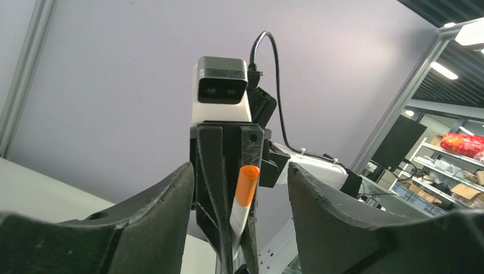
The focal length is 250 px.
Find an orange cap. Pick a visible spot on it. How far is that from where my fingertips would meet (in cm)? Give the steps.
Where the fingertips would meet: pixel (240, 167), depth ≈ 14.9 cm
Orange cap: pixel (249, 171), depth ≈ 15.4 cm
Forward = object depth - fingertip depth = 15.4 - 14.9 = 0.5 cm
Right of the fingertips ≈ 0.6 cm
Down from the fingertips ≈ 0.3 cm
Straight-line distance = sqrt(forward^2 + right^2 + down^2) = sqrt(0.5^2 + 0.6^2 + 0.3^2) = 0.8 cm
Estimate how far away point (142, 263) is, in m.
0.071
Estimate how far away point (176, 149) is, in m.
0.788
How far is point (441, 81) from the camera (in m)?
3.657
